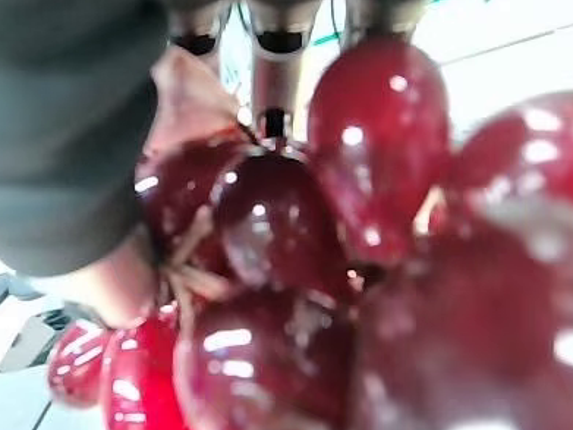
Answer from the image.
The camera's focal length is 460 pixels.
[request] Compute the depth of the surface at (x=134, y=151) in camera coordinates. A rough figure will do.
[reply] About 6 centimetres from the camera.
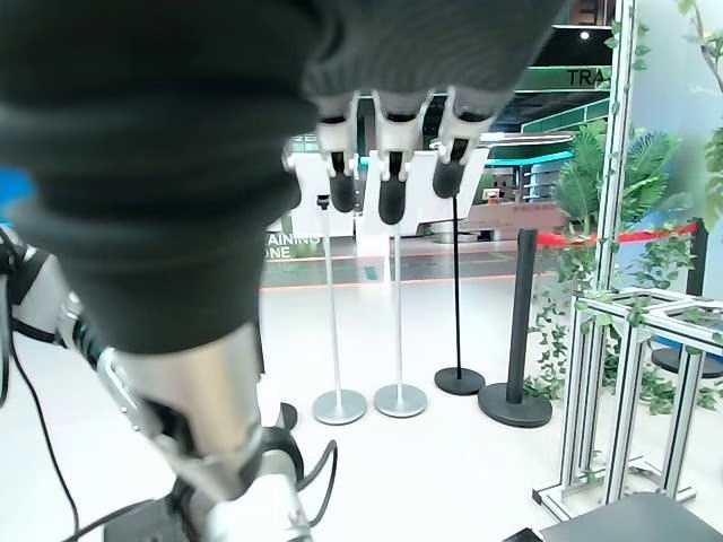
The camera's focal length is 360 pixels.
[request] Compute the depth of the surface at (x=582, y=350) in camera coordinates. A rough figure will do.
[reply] About 109 centimetres from the camera.
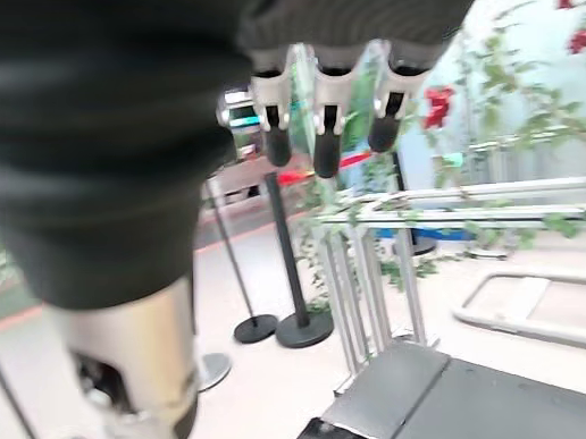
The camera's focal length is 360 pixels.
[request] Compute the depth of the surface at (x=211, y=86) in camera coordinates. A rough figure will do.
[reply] About 6 centimetres from the camera.
